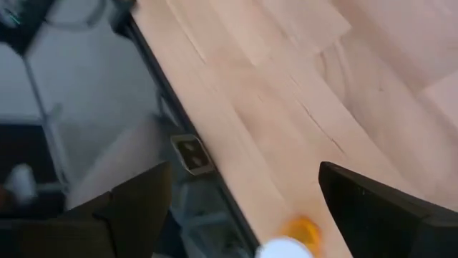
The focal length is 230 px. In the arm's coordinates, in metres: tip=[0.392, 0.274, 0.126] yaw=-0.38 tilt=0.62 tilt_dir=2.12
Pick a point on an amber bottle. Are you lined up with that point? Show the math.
Amber bottle: pixel (290, 240)
Going straight down, the gripper lands at: (307, 149)
Error right in the image: about 0.002 m
Error up in the image: about -0.062 m
Image right, in the arm's axes = (cos(yaw), sin(yaw)) = (cos(-0.38), sin(-0.38)) = (0.929, -0.371)
Image up, in the arm's axes = (-sin(yaw), cos(yaw)) = (0.371, 0.929)
Move = error right * image right + error up * image up = 0.002 * (0.929, -0.371) + (-0.062) * (0.371, 0.929) = (-0.021, -0.058) m
Target = tip + move = (0.392, 0.274) + (-0.021, -0.058) = (0.371, 0.216) m
Distance to move = sqrt((-0.021)^2 + (-0.058)^2) = 0.062 m
Lined up (within 0.02 m)? 0.062 >= 0.02, so no
